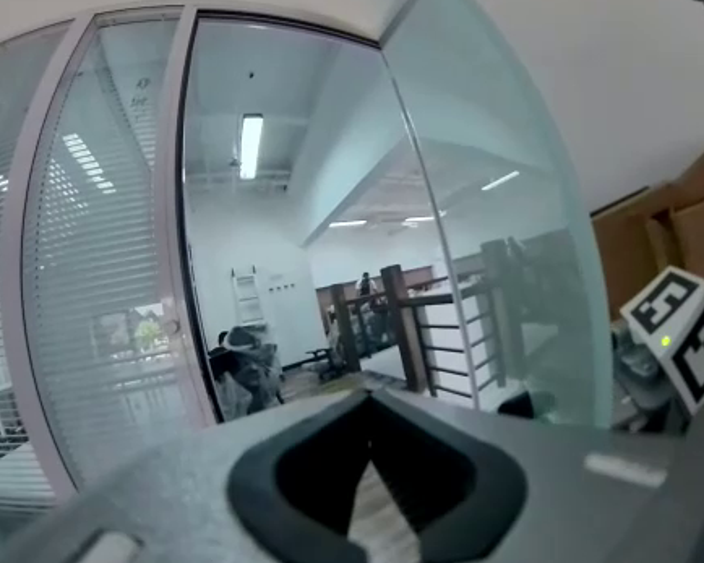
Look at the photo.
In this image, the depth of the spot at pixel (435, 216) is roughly 853 mm.
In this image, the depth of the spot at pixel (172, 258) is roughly 466 mm.
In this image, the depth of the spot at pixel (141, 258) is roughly 440 mm.
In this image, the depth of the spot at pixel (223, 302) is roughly 3295 mm.
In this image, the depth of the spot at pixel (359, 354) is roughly 3418 mm.
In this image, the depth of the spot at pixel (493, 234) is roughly 922 mm.
